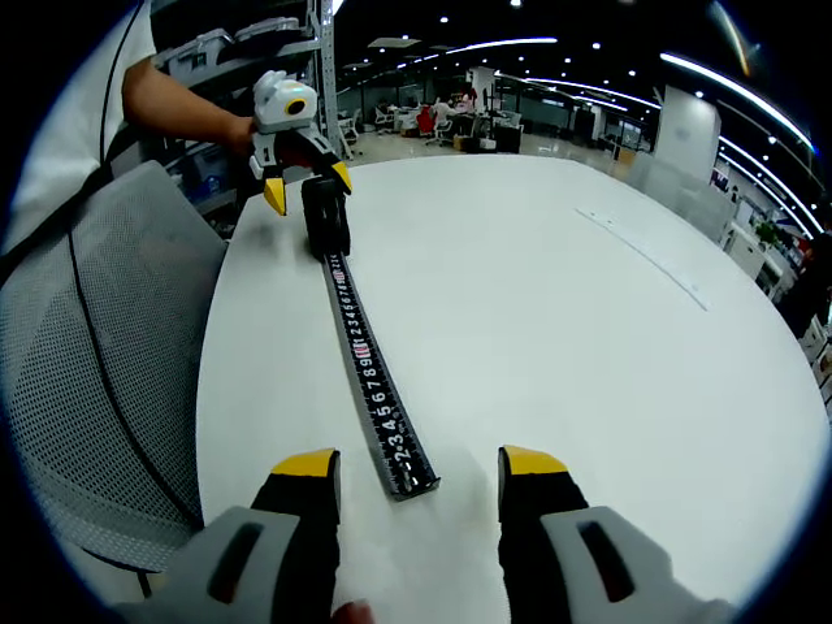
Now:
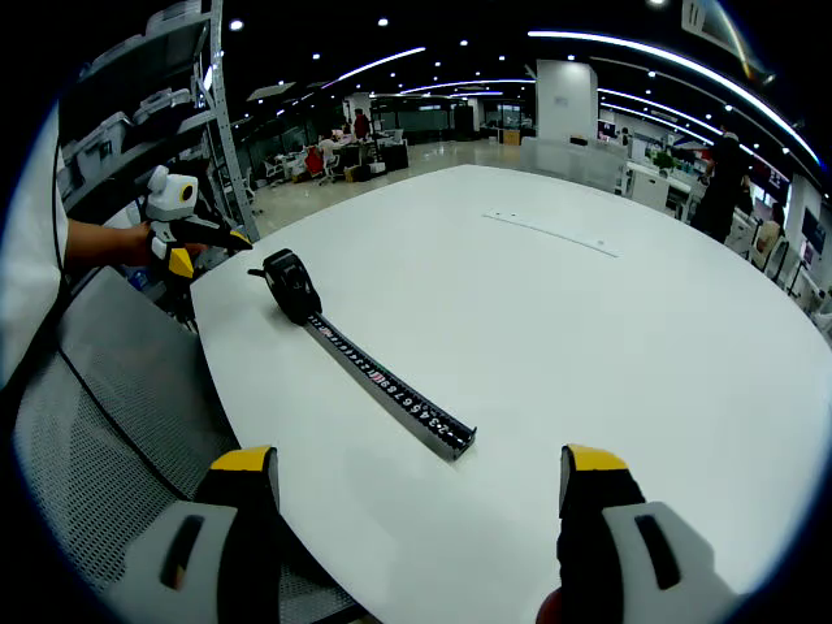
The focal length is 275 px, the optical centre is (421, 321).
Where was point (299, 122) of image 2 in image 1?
[419, 81]
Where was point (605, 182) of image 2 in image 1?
[707, 232]
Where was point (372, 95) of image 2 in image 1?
[497, 74]
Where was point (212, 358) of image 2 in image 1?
[225, 271]
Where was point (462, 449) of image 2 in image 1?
[409, 494]
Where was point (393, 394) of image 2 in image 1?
[367, 380]
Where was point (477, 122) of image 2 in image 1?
[597, 132]
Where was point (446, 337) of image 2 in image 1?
[474, 332]
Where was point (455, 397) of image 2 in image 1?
[446, 416]
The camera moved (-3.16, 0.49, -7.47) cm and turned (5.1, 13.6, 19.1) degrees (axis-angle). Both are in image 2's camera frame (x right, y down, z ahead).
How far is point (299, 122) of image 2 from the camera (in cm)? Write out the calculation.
Match in image 1: (419, 81)
Lens distortion: too large to triangulate
Depth by eye ≈ 459.0 cm
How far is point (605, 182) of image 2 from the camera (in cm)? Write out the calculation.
Match in image 1: (707, 232)
Lens distortion: too large to triangulate
Depth by eye ≈ 85.7 cm
